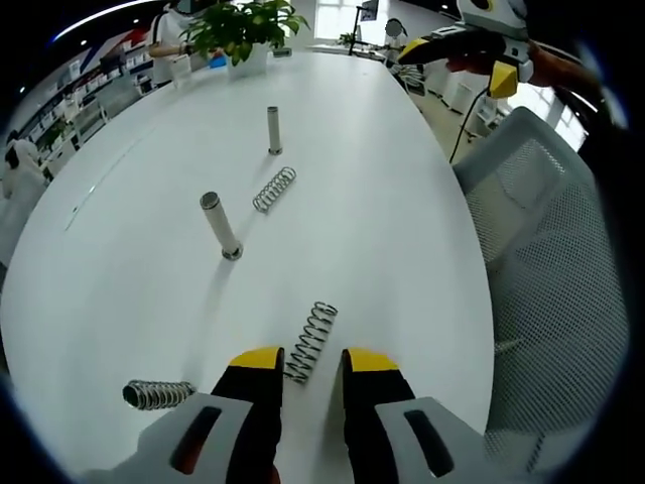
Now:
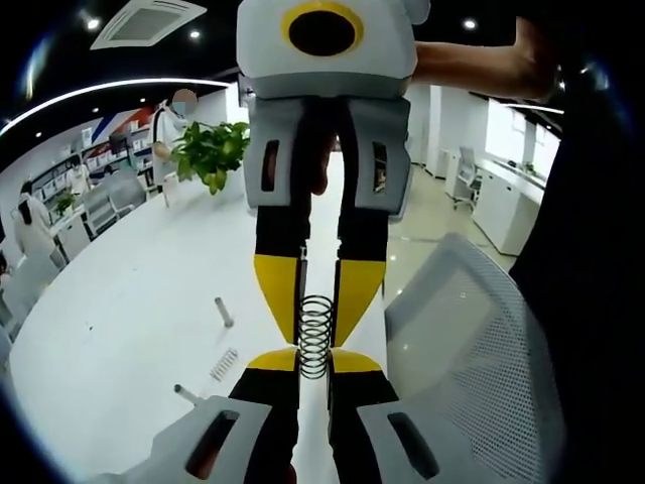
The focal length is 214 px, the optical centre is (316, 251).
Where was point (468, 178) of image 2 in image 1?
[487, 118]
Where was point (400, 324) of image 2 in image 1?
[472, 183]
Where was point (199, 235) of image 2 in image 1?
[218, 96]
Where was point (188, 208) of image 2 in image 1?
[199, 86]
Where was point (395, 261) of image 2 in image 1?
hidden
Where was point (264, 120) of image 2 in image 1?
moved
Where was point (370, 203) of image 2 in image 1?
moved
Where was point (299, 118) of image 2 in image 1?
moved
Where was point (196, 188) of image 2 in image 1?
[205, 74]
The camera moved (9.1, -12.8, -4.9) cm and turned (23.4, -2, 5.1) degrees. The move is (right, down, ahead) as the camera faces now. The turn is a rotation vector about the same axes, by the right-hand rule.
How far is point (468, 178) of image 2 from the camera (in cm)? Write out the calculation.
In image 1: (487, 118)
Lens distortion: too large to triangulate
Depth by eye ≈ 225.3 cm
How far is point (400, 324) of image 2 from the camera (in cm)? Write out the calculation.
In image 1: (472, 183)
Lens distortion: too large to triangulate
Depth by eye ≈ 30.6 cm
